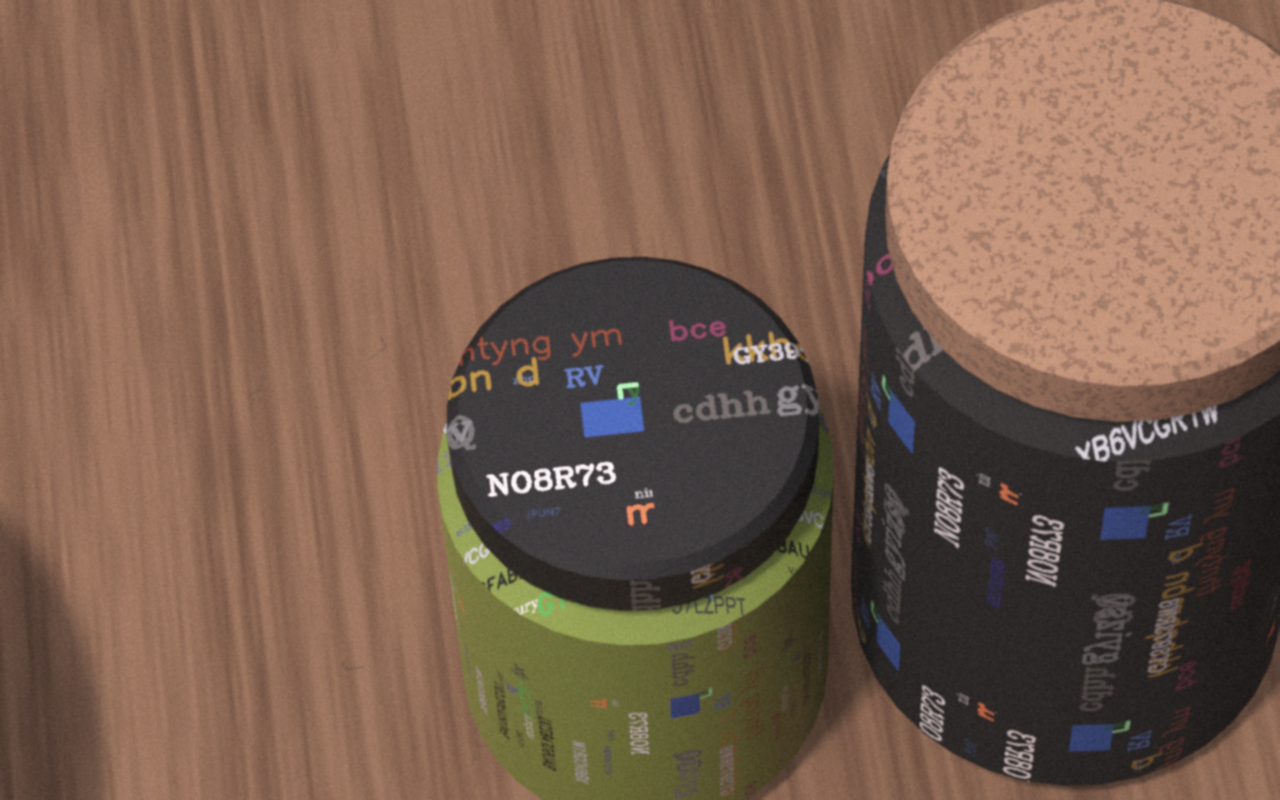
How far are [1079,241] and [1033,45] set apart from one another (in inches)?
1.48

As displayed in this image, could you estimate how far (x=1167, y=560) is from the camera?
68.7cm

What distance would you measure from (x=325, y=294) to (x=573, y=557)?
158mm

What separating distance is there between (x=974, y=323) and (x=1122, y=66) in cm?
5.3

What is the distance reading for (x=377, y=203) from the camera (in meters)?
0.834

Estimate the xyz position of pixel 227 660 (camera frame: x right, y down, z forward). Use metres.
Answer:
(-0.077, 0.049, 0.784)

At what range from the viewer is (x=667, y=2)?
85.6 cm

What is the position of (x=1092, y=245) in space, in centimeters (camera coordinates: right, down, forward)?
(7.0, -2.4, 65.3)

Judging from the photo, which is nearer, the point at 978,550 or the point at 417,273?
the point at 978,550

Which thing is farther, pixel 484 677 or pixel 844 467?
pixel 844 467

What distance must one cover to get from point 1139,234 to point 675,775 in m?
0.145

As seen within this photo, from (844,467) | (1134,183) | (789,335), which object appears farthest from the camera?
(844,467)

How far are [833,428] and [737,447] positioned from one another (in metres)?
0.117

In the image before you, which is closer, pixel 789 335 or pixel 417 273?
pixel 789 335

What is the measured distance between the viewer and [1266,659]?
0.762 metres

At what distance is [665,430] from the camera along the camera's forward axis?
692mm

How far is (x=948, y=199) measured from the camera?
658 millimetres

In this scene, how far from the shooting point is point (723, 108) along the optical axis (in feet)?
2.766

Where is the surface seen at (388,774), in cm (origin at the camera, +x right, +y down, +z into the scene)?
(-4.6, 6.9, 77.1)

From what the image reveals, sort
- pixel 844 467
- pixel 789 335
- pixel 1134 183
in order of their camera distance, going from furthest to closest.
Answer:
pixel 844 467
pixel 789 335
pixel 1134 183

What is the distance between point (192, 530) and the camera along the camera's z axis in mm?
798

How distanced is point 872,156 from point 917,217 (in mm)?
181

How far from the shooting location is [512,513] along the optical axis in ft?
2.248
